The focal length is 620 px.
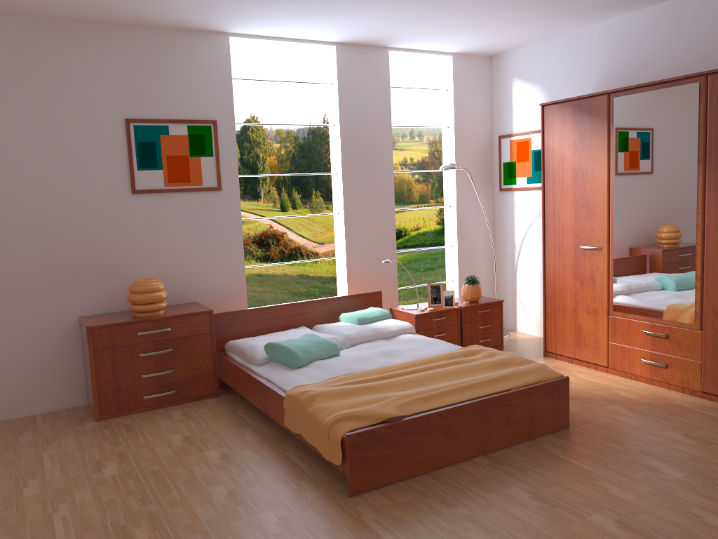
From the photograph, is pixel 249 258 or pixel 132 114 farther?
pixel 249 258

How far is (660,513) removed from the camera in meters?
2.57

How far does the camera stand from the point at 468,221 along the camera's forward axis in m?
5.88

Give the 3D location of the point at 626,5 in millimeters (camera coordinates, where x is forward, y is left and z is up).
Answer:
(4363, -1877, 1852)

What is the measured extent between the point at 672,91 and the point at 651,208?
731 mm

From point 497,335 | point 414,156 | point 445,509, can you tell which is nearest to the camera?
point 445,509

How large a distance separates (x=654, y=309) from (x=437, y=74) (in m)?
4.39

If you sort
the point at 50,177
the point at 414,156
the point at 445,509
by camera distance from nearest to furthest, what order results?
1. the point at 445,509
2. the point at 50,177
3. the point at 414,156

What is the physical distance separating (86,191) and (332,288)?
145 inches

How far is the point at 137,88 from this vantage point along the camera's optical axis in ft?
14.2

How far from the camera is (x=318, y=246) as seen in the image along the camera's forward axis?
735 centimetres

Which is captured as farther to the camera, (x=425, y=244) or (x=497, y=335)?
(x=425, y=244)

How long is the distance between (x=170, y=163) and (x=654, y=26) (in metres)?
3.58

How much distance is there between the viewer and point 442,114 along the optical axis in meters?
5.84

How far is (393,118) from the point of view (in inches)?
293

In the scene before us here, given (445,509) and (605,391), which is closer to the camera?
(445,509)

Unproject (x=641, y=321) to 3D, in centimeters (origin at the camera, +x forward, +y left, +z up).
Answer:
(422, -192, -35)

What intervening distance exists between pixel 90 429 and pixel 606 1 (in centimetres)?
440

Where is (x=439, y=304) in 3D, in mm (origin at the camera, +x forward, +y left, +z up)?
(5055, -653, -282)

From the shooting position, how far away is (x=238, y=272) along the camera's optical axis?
479 centimetres

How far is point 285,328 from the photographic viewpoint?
15.6 ft

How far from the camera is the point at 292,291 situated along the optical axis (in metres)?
7.29

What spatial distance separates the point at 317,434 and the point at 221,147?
8.15 feet
